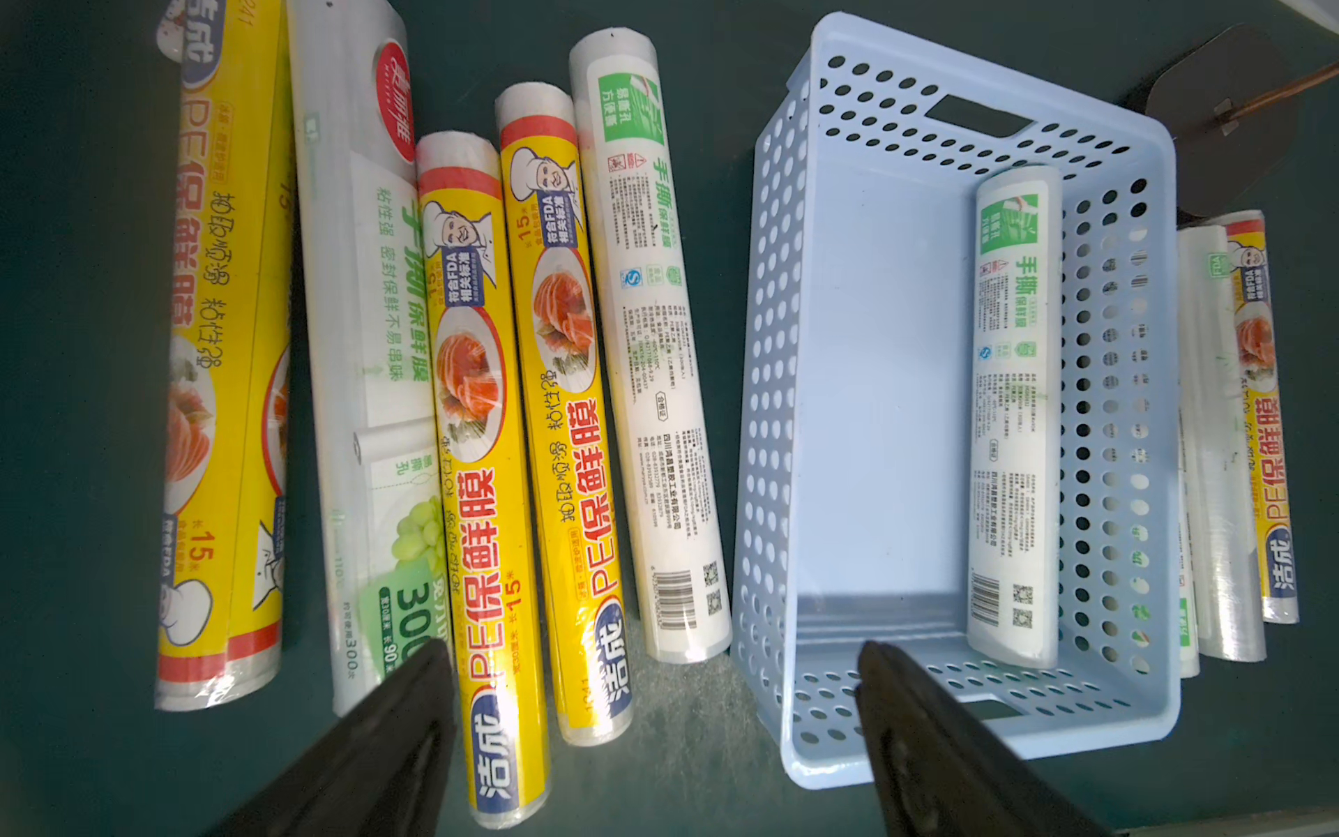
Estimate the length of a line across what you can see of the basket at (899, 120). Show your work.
True size ~ 25.9 cm
Opposite edges: (743, 401), (1178, 399)
Size in pixels = sqrt((1178 - 743)**2 + (401 - 399)**2) = 435 px
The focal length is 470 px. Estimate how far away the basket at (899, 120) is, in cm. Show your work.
Distance = focal length * true size / size in pixels = 470 * 25.9 / 435 = 28.0 cm
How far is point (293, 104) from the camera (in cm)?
20.7
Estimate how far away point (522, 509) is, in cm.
22.5
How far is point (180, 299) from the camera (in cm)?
19.2
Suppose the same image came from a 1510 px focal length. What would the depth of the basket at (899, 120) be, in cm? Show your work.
Distance = focal length * true size / size in pixels = 1510 * 25.9 / 435 = 89.9 cm
